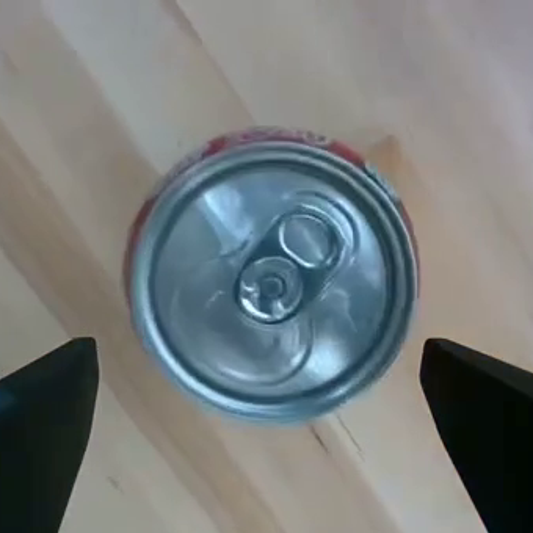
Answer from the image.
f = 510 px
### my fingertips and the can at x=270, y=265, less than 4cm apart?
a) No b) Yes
b

